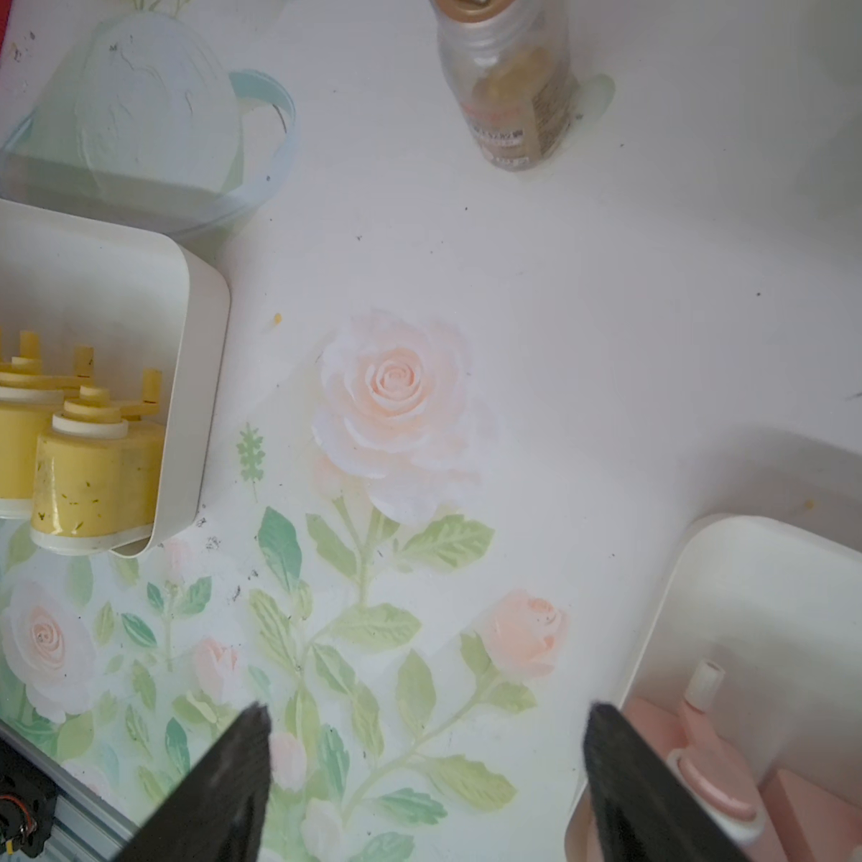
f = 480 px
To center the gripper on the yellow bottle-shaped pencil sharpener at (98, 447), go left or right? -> With respect to the fingers, the yellow bottle-shaped pencil sharpener at (98, 447) is located on the left.
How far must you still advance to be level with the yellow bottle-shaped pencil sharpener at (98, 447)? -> Looking down the gripper's axis, the fingertips are behind the yellow bottle-shaped pencil sharpener at (98, 447) by 0.171 meters.
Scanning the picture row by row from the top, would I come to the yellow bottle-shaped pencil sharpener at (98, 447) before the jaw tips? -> Yes.
